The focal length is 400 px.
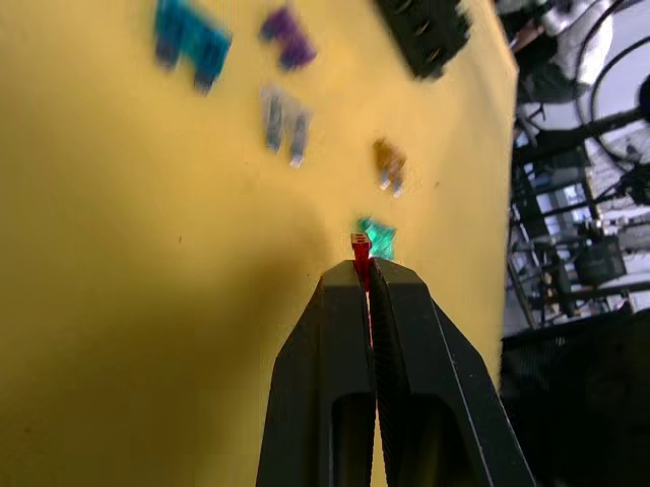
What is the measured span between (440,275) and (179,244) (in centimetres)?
13.7

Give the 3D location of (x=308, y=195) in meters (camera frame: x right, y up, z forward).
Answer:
(-0.006, 0.016, 0.132)

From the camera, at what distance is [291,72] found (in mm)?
143

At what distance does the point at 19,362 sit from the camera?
6.3 centimetres

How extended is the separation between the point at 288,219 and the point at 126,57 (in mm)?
58

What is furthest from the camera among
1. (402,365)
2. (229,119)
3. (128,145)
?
(229,119)

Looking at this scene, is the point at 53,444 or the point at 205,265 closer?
the point at 53,444

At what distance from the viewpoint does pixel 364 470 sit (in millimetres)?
61

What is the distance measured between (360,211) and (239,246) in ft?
0.204

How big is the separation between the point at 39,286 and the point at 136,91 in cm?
5.1

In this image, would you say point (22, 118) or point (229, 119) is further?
point (229, 119)

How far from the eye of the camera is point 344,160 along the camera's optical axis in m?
0.155

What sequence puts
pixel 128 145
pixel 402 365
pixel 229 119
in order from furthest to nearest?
pixel 229 119
pixel 128 145
pixel 402 365

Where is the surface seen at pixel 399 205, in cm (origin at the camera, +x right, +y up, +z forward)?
(3.3, 1.7, 17.9)

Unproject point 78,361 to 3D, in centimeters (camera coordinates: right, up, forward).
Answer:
(-4.3, -2.1, 6.9)

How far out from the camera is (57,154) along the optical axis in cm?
7.5

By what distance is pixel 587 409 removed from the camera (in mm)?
255

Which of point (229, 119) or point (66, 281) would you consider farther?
point (229, 119)

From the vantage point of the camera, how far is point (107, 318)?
2.92 inches

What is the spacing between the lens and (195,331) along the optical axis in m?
0.087

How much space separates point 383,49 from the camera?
213 mm

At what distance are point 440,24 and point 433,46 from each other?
11mm
